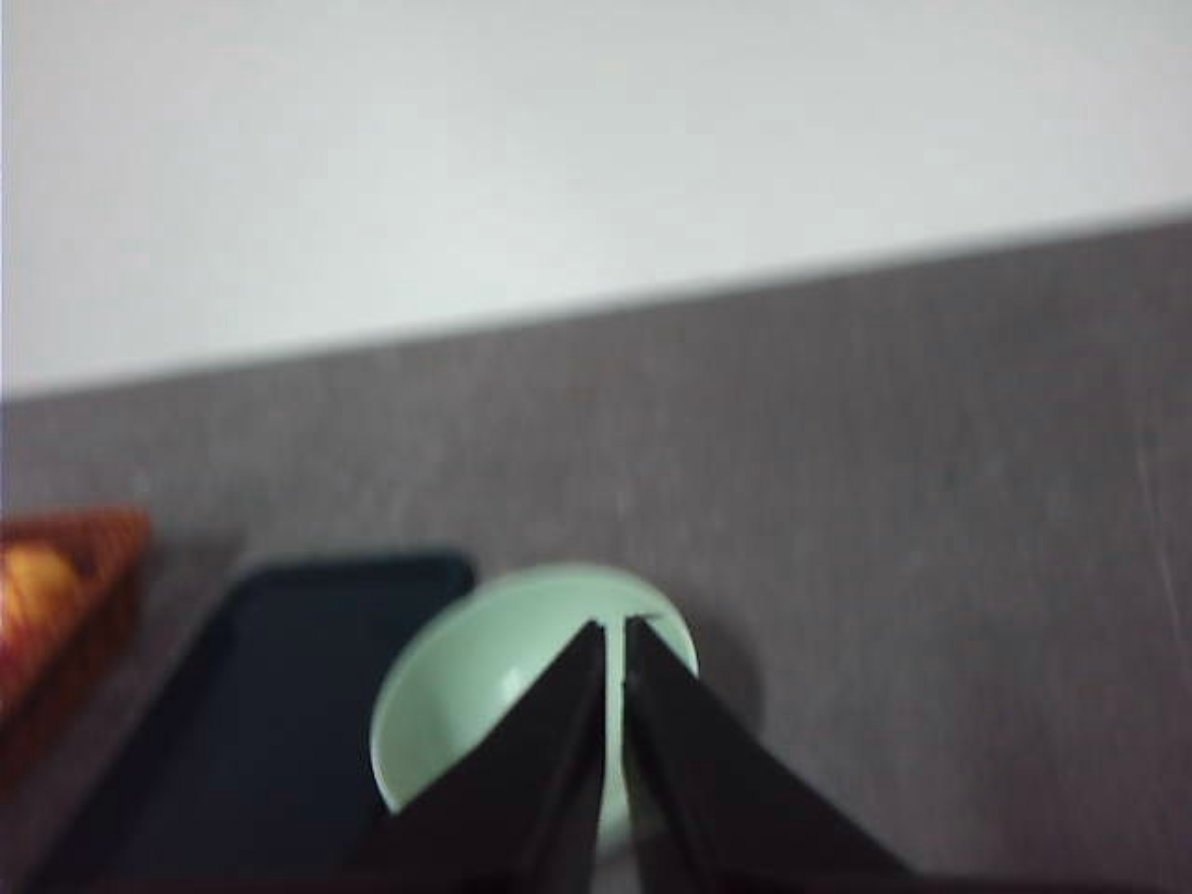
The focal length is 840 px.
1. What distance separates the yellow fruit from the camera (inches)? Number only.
18.5
